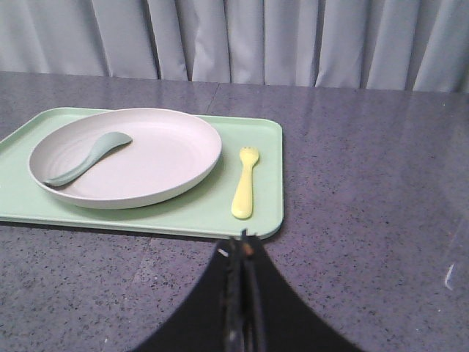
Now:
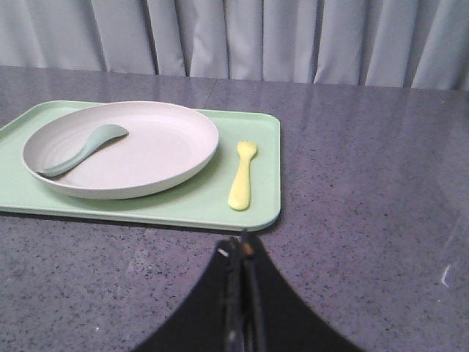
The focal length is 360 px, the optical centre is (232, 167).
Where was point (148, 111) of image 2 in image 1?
[151, 118]
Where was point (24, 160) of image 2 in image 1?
[30, 169]
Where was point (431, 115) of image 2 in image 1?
[433, 119]
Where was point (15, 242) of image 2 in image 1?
[24, 253]
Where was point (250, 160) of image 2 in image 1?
[253, 168]
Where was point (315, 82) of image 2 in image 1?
[316, 86]
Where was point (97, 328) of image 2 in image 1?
[106, 340]
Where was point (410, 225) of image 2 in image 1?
[411, 233]
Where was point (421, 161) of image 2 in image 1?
[422, 167]
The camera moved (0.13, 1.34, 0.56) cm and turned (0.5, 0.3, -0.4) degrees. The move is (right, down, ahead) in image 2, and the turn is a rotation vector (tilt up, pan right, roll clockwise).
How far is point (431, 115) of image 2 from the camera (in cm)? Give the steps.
In image 1: (433, 119)
Lens distortion: small
With the camera's turn undone = (433, 119) rotated by (-0.5, -0.3, 0.4) degrees = (431, 124)
Disparity in y = 124 - 115 = 9 px, too small to triangulate
Depth ~ 59.9 cm
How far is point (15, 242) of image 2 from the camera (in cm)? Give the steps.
In image 1: (24, 253)
Lens distortion: small
With the camera's turn undone = (24, 253) rotated by (-0.5, -0.3, 0.4) degrees = (20, 255)
Disparity in y = 255 - 242 = 13 px
Pixels from centre = 255 - 167 = 88 px
Depth = (focal length * move down - pixels from centre * move ahead) / disparity = (360 * 1.34 - 88 * 0.56) / 13 = (482.4 - 49.28) / 13 = 433.12 / 13 = 33.3 cm
